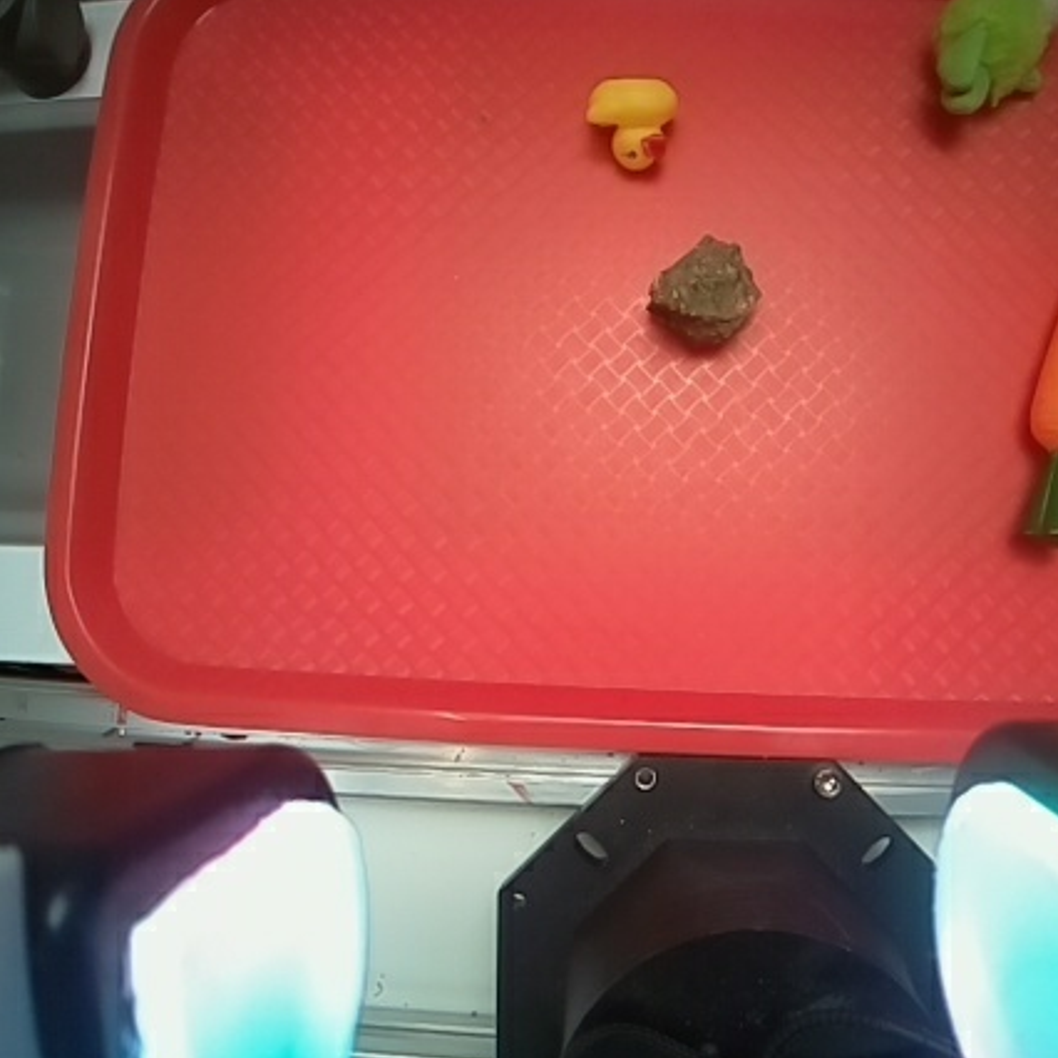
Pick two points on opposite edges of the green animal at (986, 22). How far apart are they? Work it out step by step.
Actual size ≈ 3.9 cm
Endpoints: (947, 7), (1046, 46)
Size in the image = √((1046 − 947)² + (46 − 7)²) = 106 px
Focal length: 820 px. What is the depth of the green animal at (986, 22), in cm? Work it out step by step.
Depth = focal length × actual size / size in the image = 820 × 3.9 / 106 = 30.2 cm
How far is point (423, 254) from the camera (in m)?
0.30
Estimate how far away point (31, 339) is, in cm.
30.9
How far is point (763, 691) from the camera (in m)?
0.29
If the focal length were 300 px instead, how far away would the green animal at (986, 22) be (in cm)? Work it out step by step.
Depth = focal length × actual size / size in the image = 300 × 3.9 / 106 = 11.0 cm
